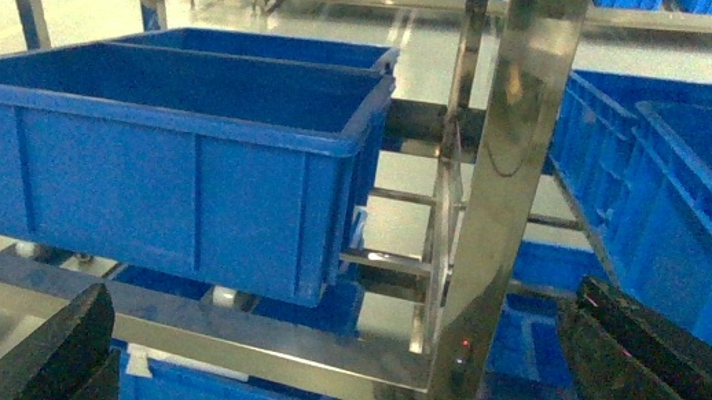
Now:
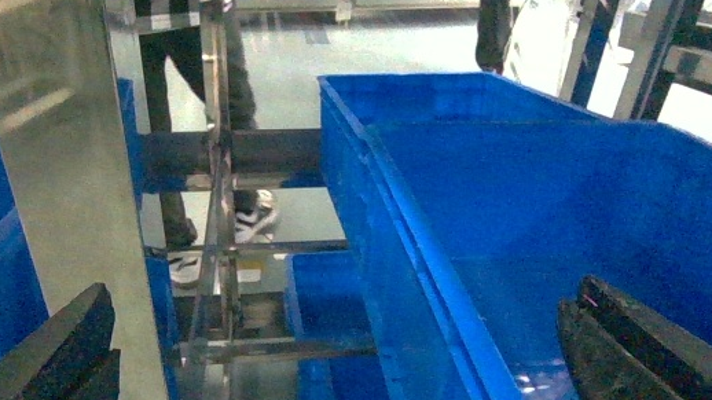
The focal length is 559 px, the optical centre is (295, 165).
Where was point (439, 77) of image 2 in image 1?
[694, 86]
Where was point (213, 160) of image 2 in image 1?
[449, 130]
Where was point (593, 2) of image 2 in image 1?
out of view
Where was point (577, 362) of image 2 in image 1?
on the gripper
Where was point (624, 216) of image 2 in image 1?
out of view
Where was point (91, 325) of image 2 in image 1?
on the gripper
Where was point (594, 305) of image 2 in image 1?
on the gripper
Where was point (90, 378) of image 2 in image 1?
on the gripper
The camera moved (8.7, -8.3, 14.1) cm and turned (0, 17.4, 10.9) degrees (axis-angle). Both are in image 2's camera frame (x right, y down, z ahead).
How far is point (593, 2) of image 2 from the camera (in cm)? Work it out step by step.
In image 1: out of view, so can't triangulate
Depth ≈ 91.6 cm
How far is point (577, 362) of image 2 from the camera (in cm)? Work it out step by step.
In image 1: it moves with the camera, so can't triangulate
Depth ≈ 9.7 cm
